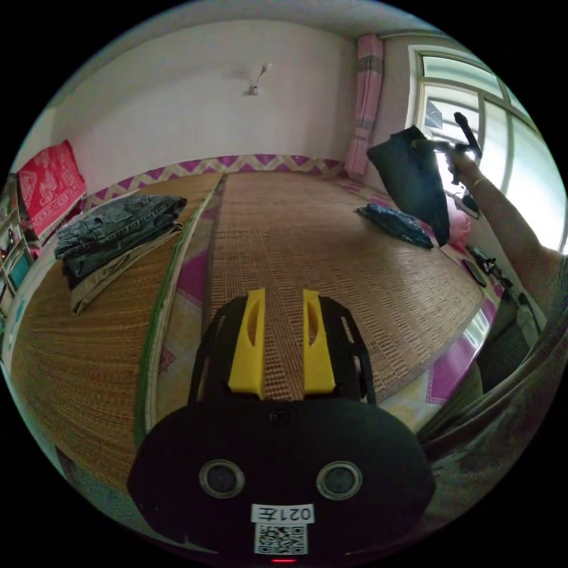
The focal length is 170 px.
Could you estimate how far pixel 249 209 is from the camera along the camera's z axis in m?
0.650

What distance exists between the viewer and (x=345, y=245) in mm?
495

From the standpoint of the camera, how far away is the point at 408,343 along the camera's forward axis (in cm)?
26.5

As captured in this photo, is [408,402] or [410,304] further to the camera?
[410,304]

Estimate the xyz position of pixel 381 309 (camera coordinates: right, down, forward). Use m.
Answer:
(0.201, 0.044, 0.323)

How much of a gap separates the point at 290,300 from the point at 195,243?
346 mm

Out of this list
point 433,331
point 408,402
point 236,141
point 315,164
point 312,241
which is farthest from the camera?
point 315,164

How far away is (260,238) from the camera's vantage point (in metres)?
0.475

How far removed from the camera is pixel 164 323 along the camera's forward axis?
254mm

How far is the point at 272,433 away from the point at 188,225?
24.33 inches

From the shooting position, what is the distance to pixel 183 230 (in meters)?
0.461

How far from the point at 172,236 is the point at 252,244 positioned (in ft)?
0.860

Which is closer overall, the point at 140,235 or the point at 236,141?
the point at 140,235

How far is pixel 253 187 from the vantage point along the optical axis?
0.963 meters

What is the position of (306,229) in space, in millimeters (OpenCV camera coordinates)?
(66, -199, 547)

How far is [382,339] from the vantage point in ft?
0.886

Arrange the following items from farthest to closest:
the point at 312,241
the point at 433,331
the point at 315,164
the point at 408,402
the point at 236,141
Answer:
the point at 315,164
the point at 236,141
the point at 312,241
the point at 433,331
the point at 408,402

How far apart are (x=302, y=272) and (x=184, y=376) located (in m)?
0.309

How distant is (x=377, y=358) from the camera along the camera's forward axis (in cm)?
24.4

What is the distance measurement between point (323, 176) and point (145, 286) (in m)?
2.021

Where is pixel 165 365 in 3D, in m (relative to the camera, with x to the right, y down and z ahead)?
(-0.196, 0.123, 0.211)

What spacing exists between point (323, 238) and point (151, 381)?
0.551 metres

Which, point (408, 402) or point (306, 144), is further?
point (306, 144)
